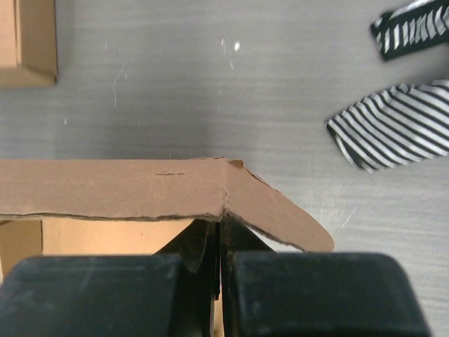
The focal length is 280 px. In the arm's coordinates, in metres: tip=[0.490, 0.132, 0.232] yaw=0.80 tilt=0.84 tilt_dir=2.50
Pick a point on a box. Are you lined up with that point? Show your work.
Box: at (29, 62)
Where the gripper would land if lowered straight down: (241, 178)
Error right in the picture ~ -0.259 m
Error up in the picture ~ 0.145 m
Picture right, in the arm's axes = (cos(yaw), sin(yaw)) = (cos(0.80), sin(0.80)) = (0.697, 0.717)
Picture up, in the arm's axes = (-sin(yaw), cos(yaw)) = (-0.717, 0.697)
Move = error right * picture right + error up * picture up = -0.259 * (0.697, 0.717) + 0.145 * (-0.717, 0.697) = (-0.284, -0.085) m
New position = tip + move = (0.490, 0.132) + (-0.284, -0.085) = (0.206, 0.047) m
Length of the move = sqrt((-0.284)**2 + (-0.085)**2) = 0.296 m
Lined up (within 0.02 m)? 0.296 >= 0.02, so no
